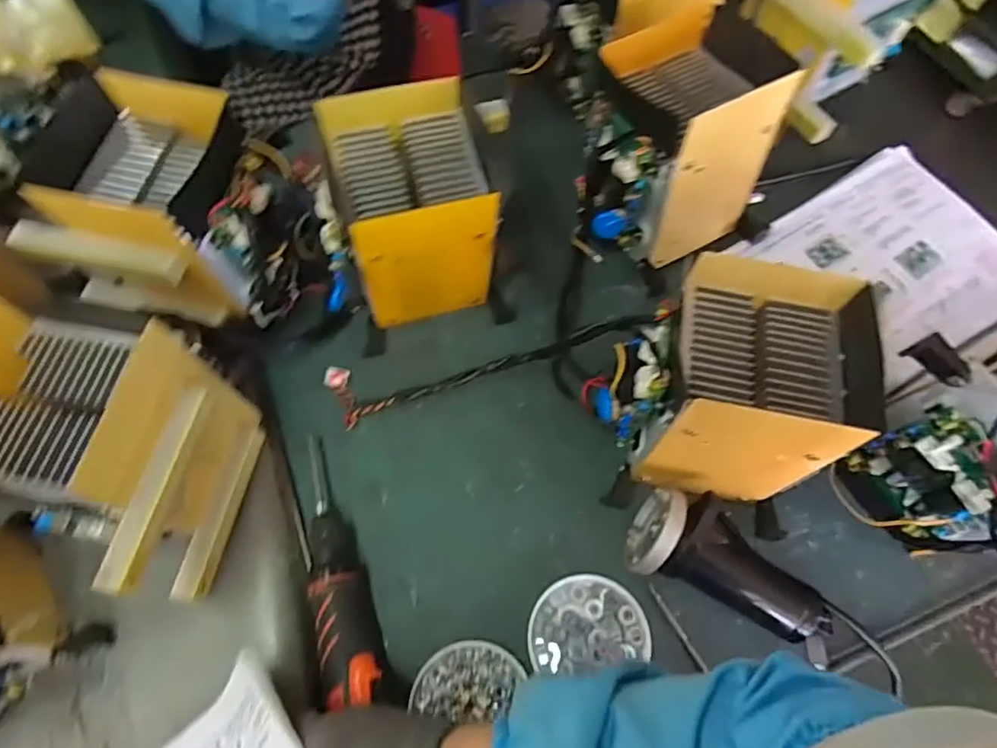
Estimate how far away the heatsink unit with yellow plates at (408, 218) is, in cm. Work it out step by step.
Edge pixels: (387, 86), (444, 314)
Actual size ≈ 22.2 cm
Size in pixels = √((444 - 387)² + (314 - 86)²) = 235 px
Focal length ≈ 580 px
Depth = focal length × actual size / size in pixels = 580 × 22.2 / 235 = 54.8 cm
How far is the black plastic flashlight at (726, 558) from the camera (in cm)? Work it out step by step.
Edge pixels: (629, 526), (832, 616)
Actual size ≈ 18.3 cm
Size in pixels = √((832 - 629)² + (616 - 526)²) = 222 px
Depth = focal length × actual size / size in pixels = 580 × 18.3 / 222 = 47.8 cm
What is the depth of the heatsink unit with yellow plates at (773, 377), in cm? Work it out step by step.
Edge pixels: (648, 428), (885, 428)
Actual size ≈ 20.0 cm
Size in pixels = 885 - 648 = 237 px
Depth = focal length × actual size / size in pixels = 580 × 20.0 / 237 = 48.9 cm
